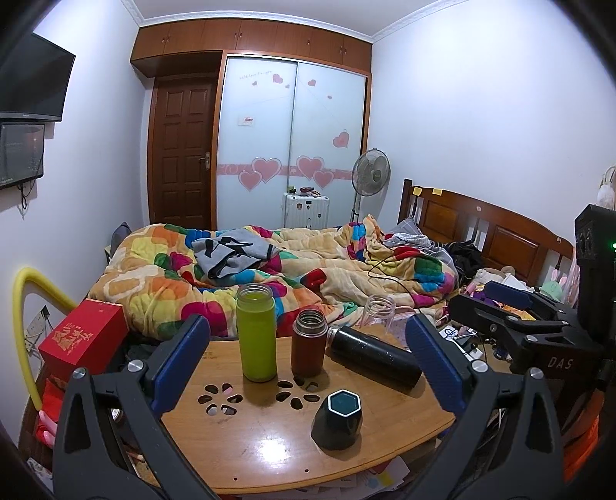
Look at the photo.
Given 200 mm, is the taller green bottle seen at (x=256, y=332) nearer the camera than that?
no
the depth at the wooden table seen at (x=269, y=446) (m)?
roughly 0.247 m
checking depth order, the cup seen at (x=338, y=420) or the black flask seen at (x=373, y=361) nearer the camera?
the cup
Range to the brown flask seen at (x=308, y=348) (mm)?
roughly 363 mm
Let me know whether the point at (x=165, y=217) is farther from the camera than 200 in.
no
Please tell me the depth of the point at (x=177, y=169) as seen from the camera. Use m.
roughly 2.343 m
